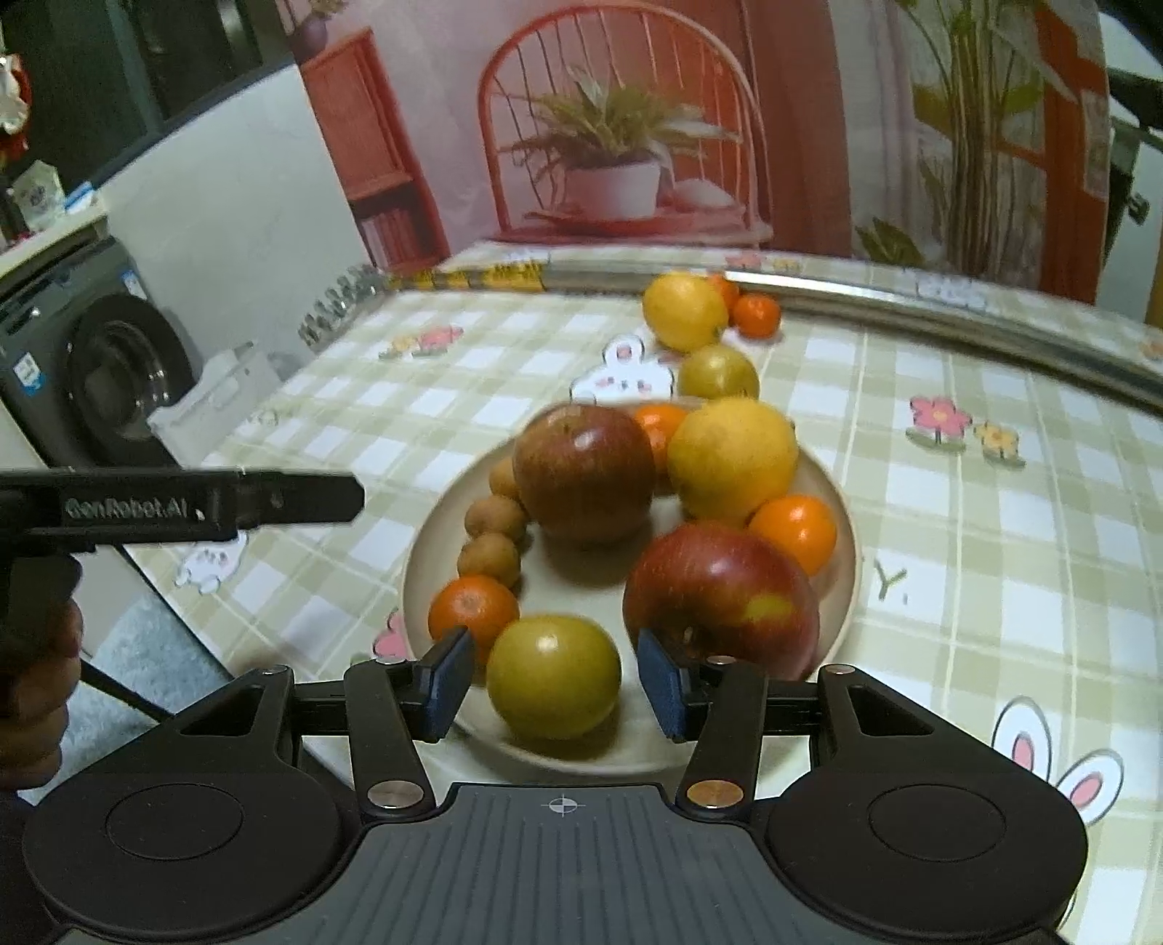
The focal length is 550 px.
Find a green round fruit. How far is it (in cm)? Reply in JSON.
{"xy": [554, 667], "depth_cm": 15.1}
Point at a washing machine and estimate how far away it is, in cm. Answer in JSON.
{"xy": [102, 379], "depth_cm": 105.3}
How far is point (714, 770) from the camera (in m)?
0.062
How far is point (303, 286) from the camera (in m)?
1.282
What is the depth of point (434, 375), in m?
0.428
